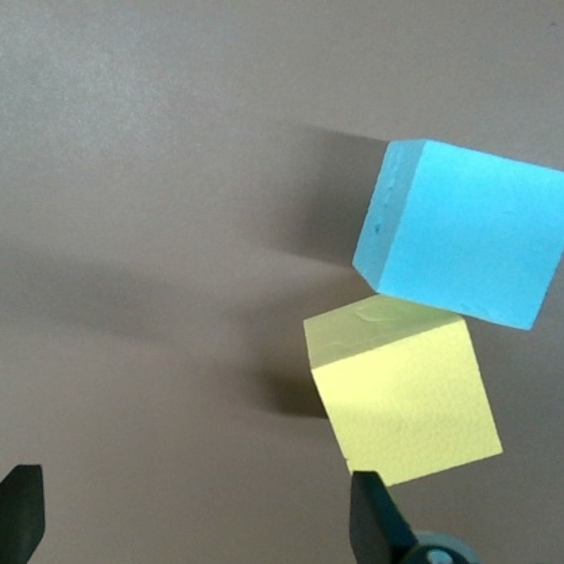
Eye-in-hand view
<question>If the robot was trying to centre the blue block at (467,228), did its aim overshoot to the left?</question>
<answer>Yes</answer>
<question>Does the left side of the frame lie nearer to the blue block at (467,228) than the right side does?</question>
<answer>No</answer>
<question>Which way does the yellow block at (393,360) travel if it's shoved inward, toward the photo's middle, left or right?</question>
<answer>Left</answer>
